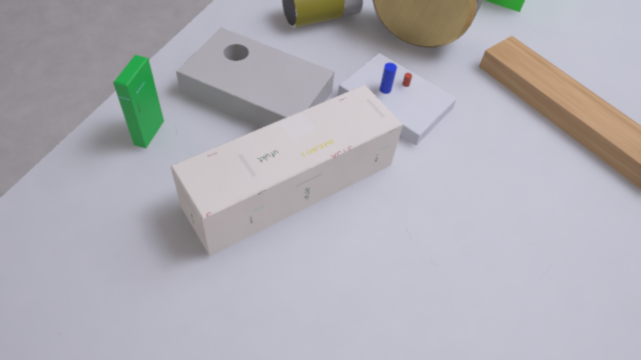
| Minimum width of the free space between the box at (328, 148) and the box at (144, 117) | 0.055 m |
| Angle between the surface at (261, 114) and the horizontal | 90 deg |
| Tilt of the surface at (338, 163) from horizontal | 90 deg |
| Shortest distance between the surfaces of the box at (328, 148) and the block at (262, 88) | 0.010 m |
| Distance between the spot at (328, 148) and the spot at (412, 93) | 0.112 m |
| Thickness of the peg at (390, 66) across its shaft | 0.009 m |
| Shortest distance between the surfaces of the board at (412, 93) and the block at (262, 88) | 0.005 m |
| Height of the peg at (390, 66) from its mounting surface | 0.022 m |
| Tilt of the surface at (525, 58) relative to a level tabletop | 0 deg |
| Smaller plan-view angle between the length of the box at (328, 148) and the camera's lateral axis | 33 deg |
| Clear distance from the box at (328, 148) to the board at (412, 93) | 0.016 m |
